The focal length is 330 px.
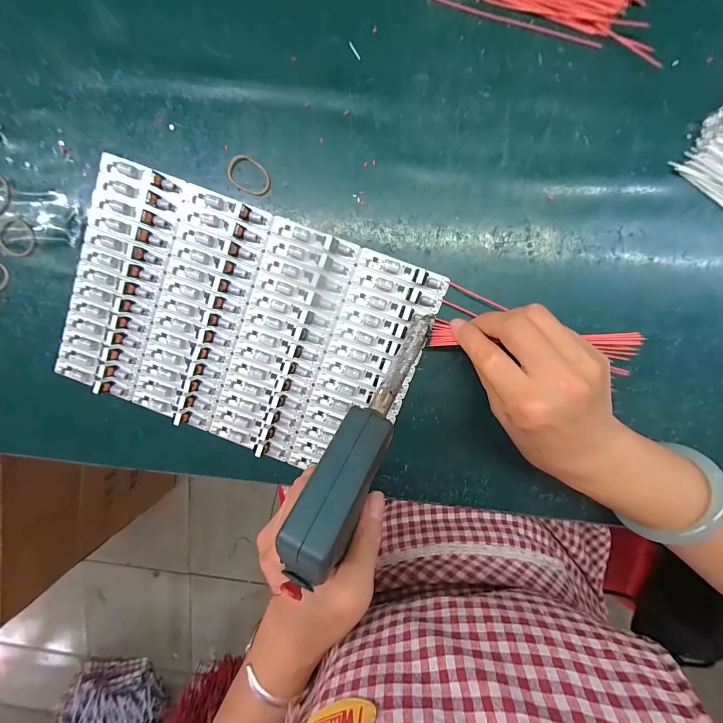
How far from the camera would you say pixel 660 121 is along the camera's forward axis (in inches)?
9.42

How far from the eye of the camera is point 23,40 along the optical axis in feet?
0.859

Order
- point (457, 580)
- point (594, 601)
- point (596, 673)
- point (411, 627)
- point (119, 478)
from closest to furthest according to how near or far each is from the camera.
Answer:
point (596, 673) < point (411, 627) < point (457, 580) < point (594, 601) < point (119, 478)

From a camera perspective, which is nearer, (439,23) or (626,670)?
(626,670)

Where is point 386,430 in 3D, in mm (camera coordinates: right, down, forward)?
(14, 38, 183)

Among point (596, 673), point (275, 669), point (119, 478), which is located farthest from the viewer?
point (119, 478)

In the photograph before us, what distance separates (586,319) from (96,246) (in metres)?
0.401

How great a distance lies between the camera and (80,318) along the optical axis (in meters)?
0.289

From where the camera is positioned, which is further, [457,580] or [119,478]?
[119,478]

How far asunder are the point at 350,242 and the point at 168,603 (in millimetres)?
1539

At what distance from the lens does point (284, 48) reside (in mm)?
247

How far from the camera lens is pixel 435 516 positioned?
32.6 cm

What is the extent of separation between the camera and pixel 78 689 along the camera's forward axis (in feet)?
3.741

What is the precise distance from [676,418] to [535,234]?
0.183 m

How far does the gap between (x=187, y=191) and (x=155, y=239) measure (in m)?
0.047

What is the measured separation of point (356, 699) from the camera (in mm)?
178

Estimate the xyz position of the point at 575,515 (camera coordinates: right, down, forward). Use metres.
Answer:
(0.180, 0.129, 0.280)

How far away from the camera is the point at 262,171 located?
263 millimetres

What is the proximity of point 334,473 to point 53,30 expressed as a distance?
0.398 m

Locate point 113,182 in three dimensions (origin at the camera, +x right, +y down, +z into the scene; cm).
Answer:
(-19.8, -14.2, 26.5)

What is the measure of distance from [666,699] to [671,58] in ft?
1.268

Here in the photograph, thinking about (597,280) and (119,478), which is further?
(119,478)

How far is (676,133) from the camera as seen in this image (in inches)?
9.42
